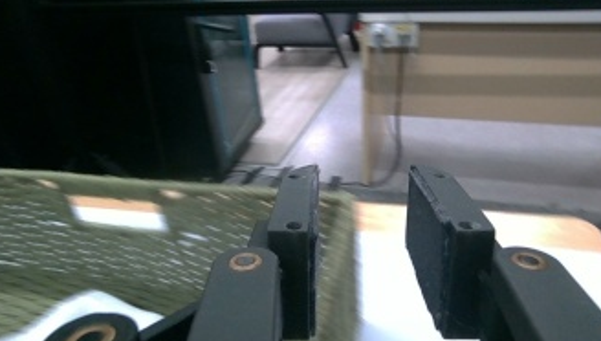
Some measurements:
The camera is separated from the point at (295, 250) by 7.6 centimetres.
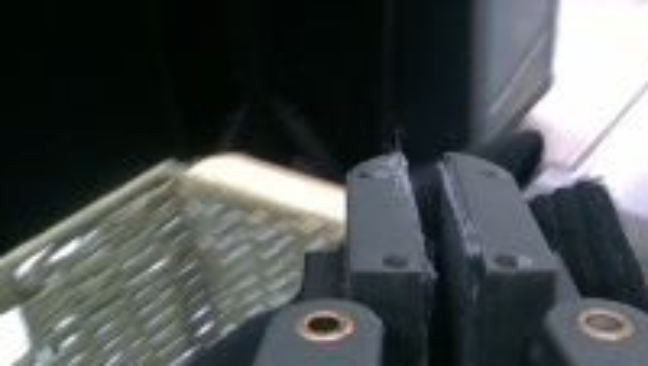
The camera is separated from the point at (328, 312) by 7.3 centimetres.
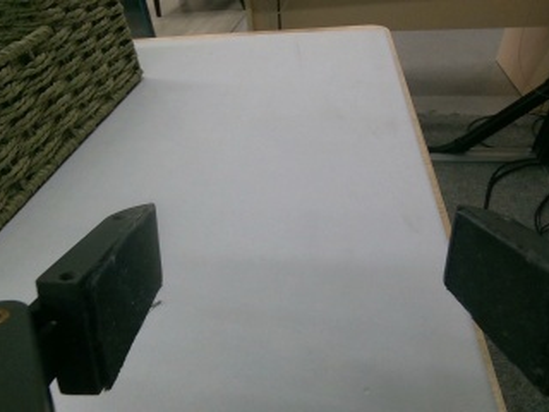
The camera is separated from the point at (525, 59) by 157.1 centimetres.
